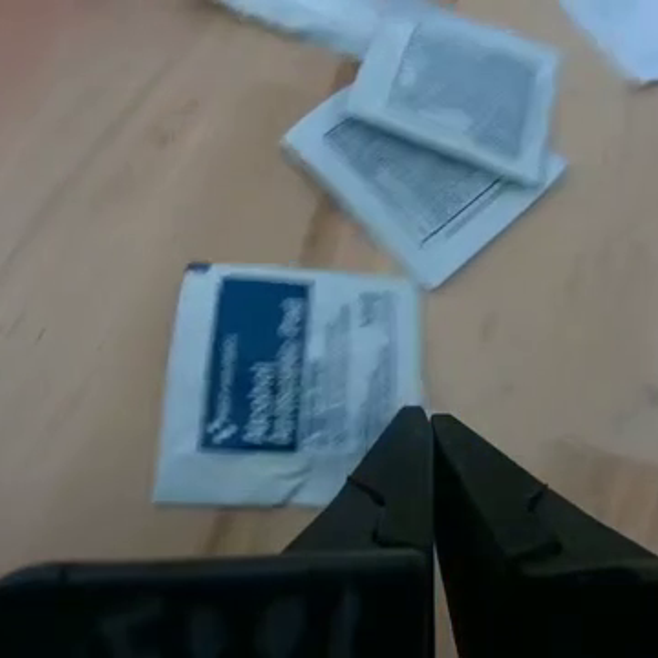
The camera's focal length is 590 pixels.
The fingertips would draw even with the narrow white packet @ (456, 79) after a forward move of 2.7 in.
